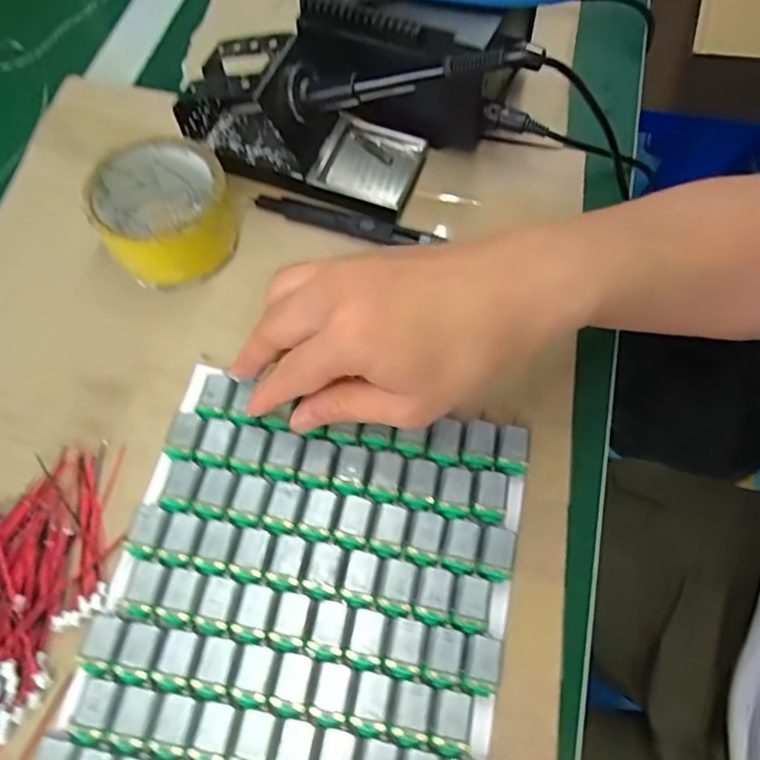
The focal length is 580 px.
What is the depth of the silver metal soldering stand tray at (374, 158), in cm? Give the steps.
Edges: (321, 147), (416, 179)
Physical size ≈ 7.3 cm
Size in pixels = sqrt((416 - 321)^2 + (179 - 147)^2) = 100 px
Distance from the camera = focal length * physical size / size in pixels = 580 * 7.3 / 100 = 42.3 cm
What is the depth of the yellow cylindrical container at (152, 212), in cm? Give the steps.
Edges: (86, 212), (237, 212)
Physical size ≈ 9.9 cm
Size in pixels = 237 - 86 = 151 px
Distance from the camera = focal length * physical size / size in pixels = 580 * 9.9 / 151 = 38.0 cm
